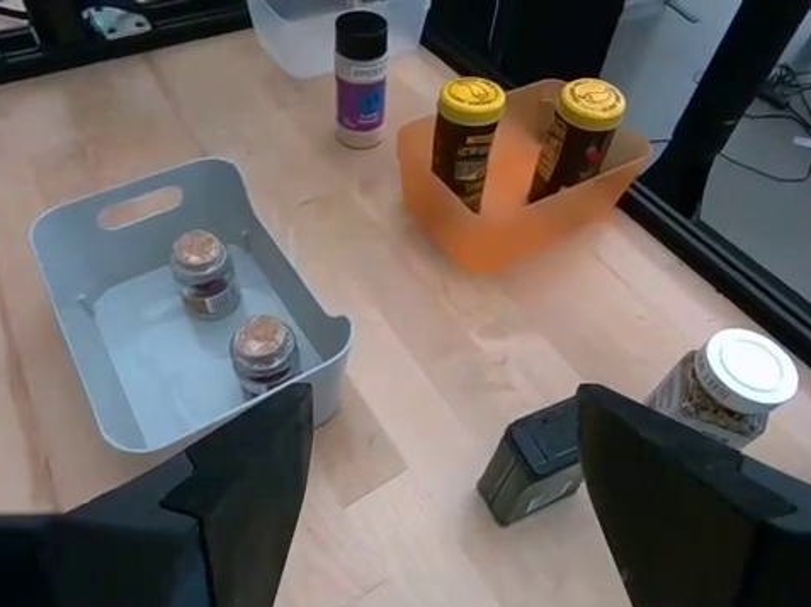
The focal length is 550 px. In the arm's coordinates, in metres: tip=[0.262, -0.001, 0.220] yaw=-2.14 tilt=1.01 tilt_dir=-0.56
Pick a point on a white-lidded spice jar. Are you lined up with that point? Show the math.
White-lidded spice jar: at (731, 381)
Going straight down, the gripper lands at: (417, 605)
Gap right in the picture ≈ 0.154 m
Gap up in the picture ≈ 0.082 m
Picture right, in the arm's axes = (cos(yaw), sin(yaw)) = (cos(-2.14), sin(-2.14)) = (-0.539, -0.842)
Picture up, in the arm's axes = (-sin(yaw), cos(yaw)) = (0.842, -0.539)
Move = gap right · picture right + gap up · picture up = 0.154 · (-0.539, -0.842) + 0.082 · (0.842, -0.539) = (-0.014, -0.174) m
Goal = tip + move = (0.262, -0.001) + (-0.014, -0.174) = (0.248, -0.175) m
Distance to move = √((-0.014)² + (-0.174)²) = 0.175 m
Lined up (within 0.02 m)? 0.175 ≥ 0.02, so no
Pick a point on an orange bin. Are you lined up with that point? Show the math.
Orange bin: at (488, 238)
Going straight down, the gripper lands at: (417, 605)
Gap right in the picture ≈ 0.057 m
Gap up in the picture ≈ 0.235 m
Picture right, in the arm's axes = (cos(yaw), sin(yaw)) = (cos(-2.14), sin(-2.14)) = (-0.539, -0.842)
Picture up, in the arm's axes = (-sin(yaw), cos(yaw)) = (0.842, -0.539)
Move = gap right · picture right + gap up · picture up = 0.057 · (-0.539, -0.842) + 0.235 · (0.842, -0.539) = (0.167, -0.175) m
Goal = tip + move = (0.262, -0.001) + (0.167, -0.175) = (0.429, -0.176) m
Distance to move = √(0.167² + (-0.175)²) = 0.242 m
Lined up (within 0.02 m)? 0.242 ≥ 0.02, so no
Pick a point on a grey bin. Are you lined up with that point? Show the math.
Grey bin: at (148, 351)
Going straight down, the gripper lands at: (417, 605)
Gap right in the picture ≈ -0.182 m
Gap up in the picture ≈ 0.155 m
Picture right, in the arm's axes = (cos(yaw), sin(yaw)) = (cos(-2.14), sin(-2.14)) = (-0.539, -0.842)
Picture up, in the arm's axes = (-sin(yaw), cos(yaw)) = (0.842, -0.539)
Move = gap right · picture right + gap up · picture up = -0.182 · (-0.539, -0.842) + 0.155 · (0.842, -0.539) = (0.229, 0.070) m
Goal = tip + move = (0.262, -0.001) + (0.229, 0.070) = (0.491, 0.069) m
Distance to move = √(0.229² + 0.070²) = 0.239 m
Lined up (within 0.02 m)? 0.239 ≥ 0.02, so no
